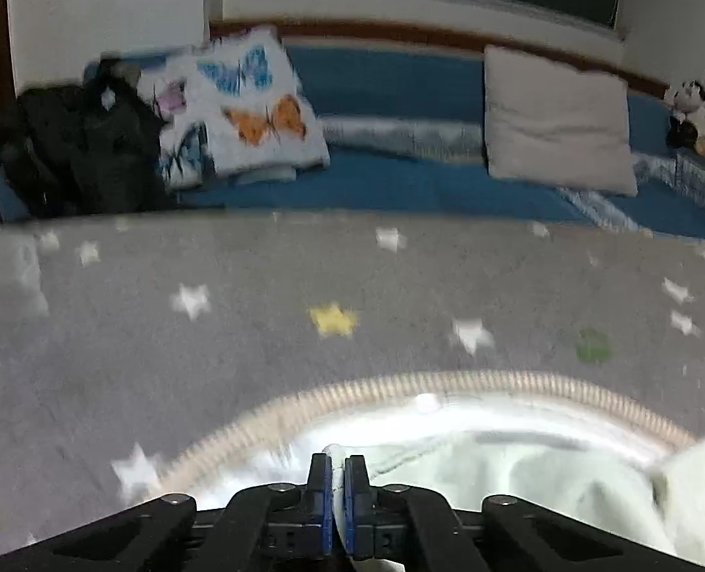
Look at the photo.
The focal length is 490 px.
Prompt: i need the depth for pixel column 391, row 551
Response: I'd say 9 cm.

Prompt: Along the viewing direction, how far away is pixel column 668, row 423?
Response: I'd estimate 21 cm.

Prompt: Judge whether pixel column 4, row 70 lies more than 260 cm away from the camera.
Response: No.

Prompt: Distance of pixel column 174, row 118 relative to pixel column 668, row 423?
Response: roughly 134 cm

